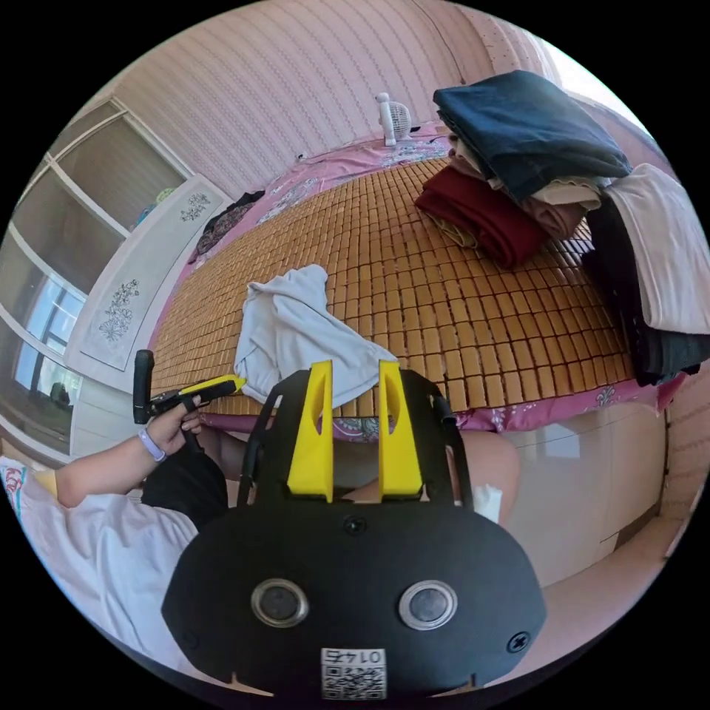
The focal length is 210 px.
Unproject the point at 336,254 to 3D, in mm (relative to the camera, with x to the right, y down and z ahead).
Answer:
(-31, -217, 390)

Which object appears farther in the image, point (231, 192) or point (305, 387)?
point (231, 192)

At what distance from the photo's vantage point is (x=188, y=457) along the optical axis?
330 millimetres

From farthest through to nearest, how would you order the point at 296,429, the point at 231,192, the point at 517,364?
the point at 231,192 > the point at 517,364 > the point at 296,429

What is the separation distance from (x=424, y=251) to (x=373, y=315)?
147 millimetres

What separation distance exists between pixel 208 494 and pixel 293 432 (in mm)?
409

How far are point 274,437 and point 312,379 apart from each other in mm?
35

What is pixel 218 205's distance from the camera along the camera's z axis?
3.983 feet

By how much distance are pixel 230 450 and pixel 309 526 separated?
588mm

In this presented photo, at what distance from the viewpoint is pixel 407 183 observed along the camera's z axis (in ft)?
1.39

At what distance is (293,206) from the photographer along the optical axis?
2.115 ft

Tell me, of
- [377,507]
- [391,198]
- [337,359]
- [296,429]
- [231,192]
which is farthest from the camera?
[231,192]

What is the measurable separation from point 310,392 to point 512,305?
0.28m

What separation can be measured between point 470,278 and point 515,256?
7.4 cm

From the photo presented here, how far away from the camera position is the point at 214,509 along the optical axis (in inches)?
10.93

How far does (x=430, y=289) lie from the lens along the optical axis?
277mm

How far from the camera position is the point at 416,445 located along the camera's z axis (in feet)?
0.23

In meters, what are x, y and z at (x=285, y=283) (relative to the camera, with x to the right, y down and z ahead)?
(-0.119, -0.138, 0.342)

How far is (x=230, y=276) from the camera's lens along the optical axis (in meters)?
0.59

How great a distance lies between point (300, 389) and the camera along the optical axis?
9.5 centimetres

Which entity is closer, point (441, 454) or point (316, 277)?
point (441, 454)

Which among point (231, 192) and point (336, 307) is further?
point (231, 192)

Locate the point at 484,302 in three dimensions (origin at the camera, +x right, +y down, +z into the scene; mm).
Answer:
(176, -79, 239)
